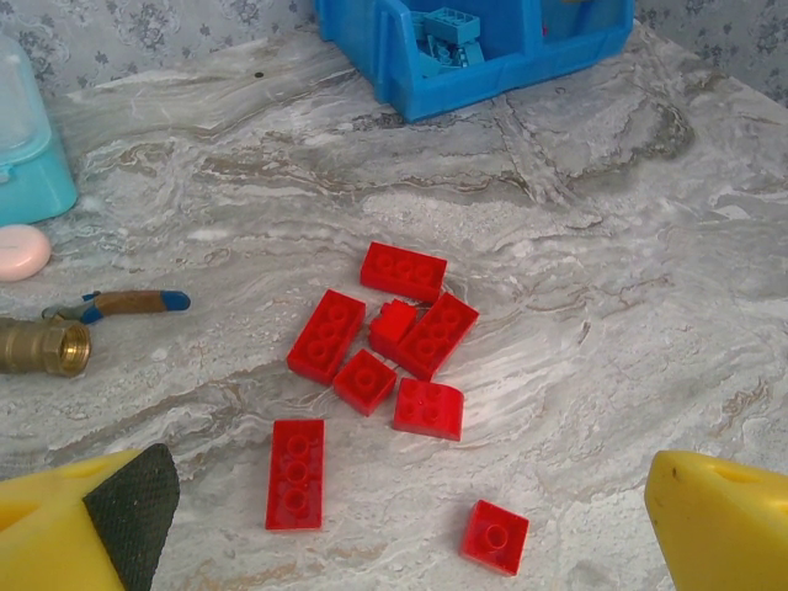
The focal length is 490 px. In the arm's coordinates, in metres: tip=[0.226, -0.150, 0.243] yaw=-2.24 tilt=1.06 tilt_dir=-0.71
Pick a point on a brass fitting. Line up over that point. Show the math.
Brass fitting: at (51, 347)
Where the gripper would land: (378, 583)
Gap right in the picture ≈ -0.217 m
Gap up in the picture ≈ 0.126 m
Picture right, in the arm's axes = (cos(yaw), sin(yaw)) = (cos(-2.24), sin(-2.24)) = (-0.620, -0.784)
Picture up, in the arm's axes = (-sin(yaw), cos(yaw)) = (0.784, -0.620)
Move = gap right · picture right + gap up · picture up = -0.217 · (-0.620, -0.784) + 0.126 · (0.784, -0.620) = (0.233, 0.092) m
Goal = tip + move = (0.226, -0.150) + (0.233, 0.092) = (0.459, -0.058) m
Length of the move = √(0.233² + 0.092²) = 0.251 m
Lined up to begin with (within 0.02 m)? 0.251 ≥ 0.02, so no
